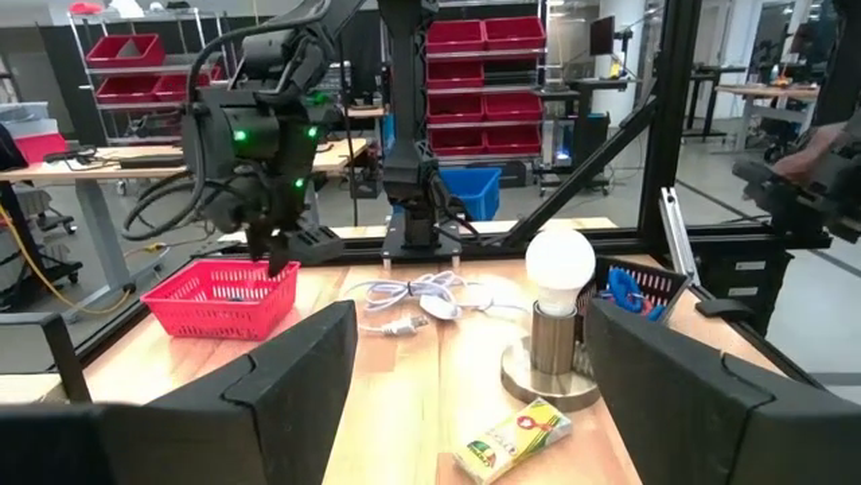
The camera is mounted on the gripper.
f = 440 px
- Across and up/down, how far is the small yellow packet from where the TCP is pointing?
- 71mm right, 197mm down.
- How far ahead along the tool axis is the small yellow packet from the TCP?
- About 180mm.
